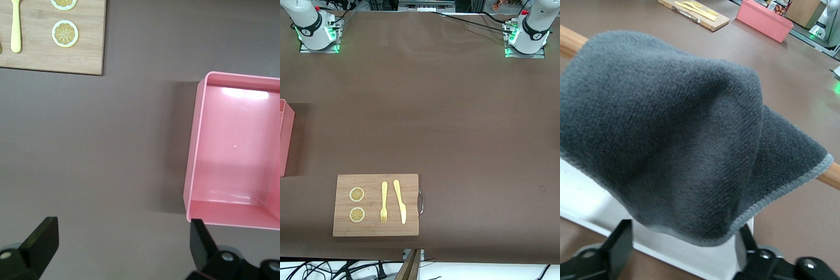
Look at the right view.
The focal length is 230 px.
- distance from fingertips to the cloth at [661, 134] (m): 0.09
